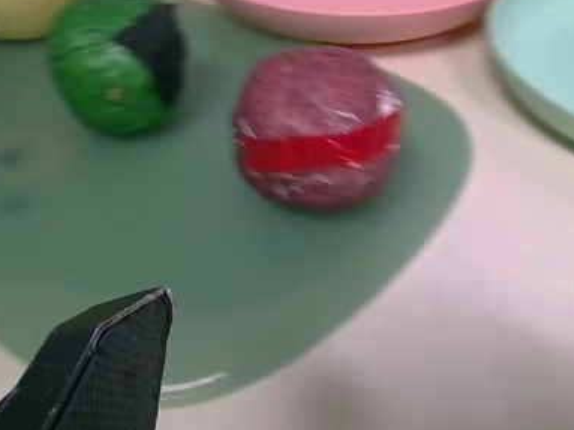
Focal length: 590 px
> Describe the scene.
Rounded objects wrapped with bands of tape rest on a dull green surface with a curved edge, set on a pale tabletop. Parts of a pink dish and a light teal dish show along the top and right. A dark gripper finger pokes in at the lower left.
> How far from the camera would you say the maroon ball near (316, 126) is?
19.4 centimeters
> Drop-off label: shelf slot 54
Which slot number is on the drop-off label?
Slot 54
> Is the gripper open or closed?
Can't tell; only one finger is visible.
> If I drew a straight line from the maroon ball near (316, 126) to the surface at (489, 210), how long would it be?
8.0 centimeters
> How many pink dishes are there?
There is one pink dish.
